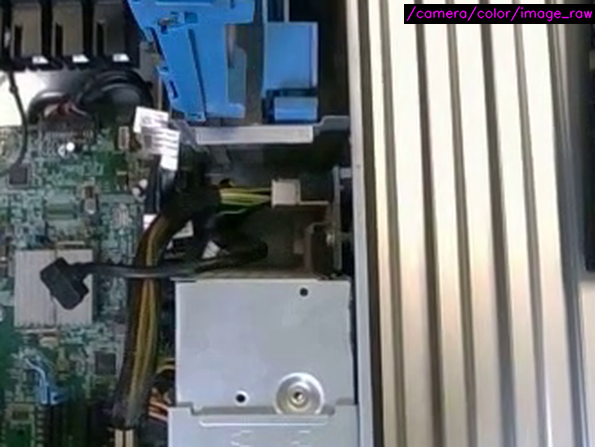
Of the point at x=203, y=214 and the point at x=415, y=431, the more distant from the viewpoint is the point at x=415, y=431.
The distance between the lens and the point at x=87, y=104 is 15.9 inches.
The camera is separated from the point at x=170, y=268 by 12.6 inches.
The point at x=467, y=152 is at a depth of 17.1 inches.
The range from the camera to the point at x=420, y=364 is 16.9 inches.
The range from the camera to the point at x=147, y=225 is 13.9 inches.
